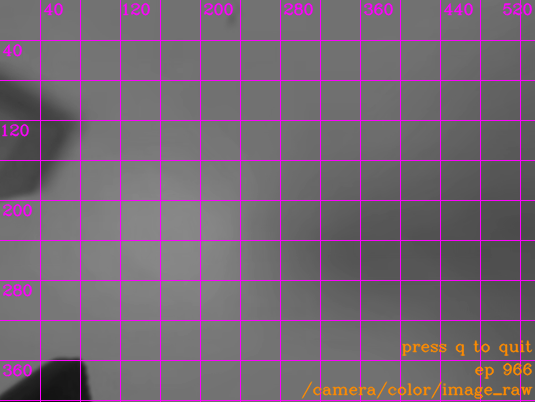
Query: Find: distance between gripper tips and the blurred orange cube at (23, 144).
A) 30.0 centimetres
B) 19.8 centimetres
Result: B
